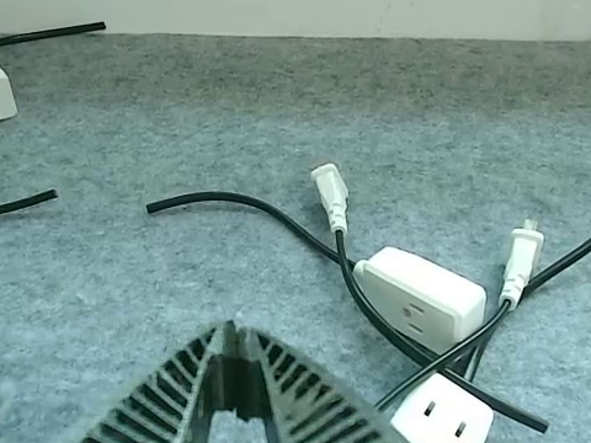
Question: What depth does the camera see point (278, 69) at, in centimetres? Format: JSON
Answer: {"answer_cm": 39.2}

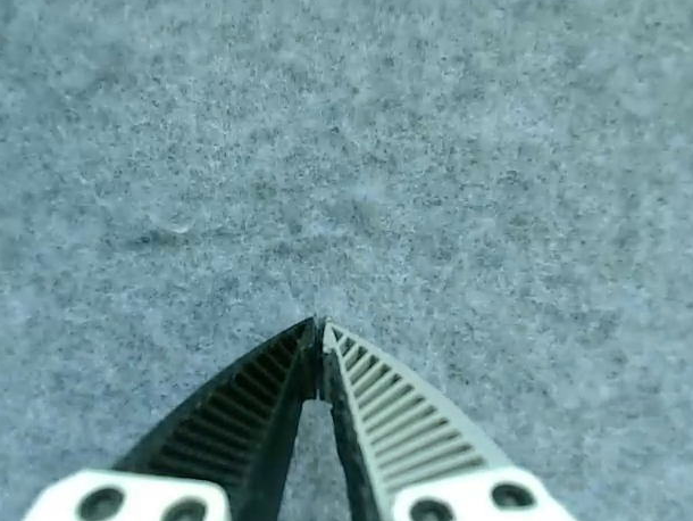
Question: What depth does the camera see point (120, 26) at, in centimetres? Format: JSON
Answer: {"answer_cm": 13.7}

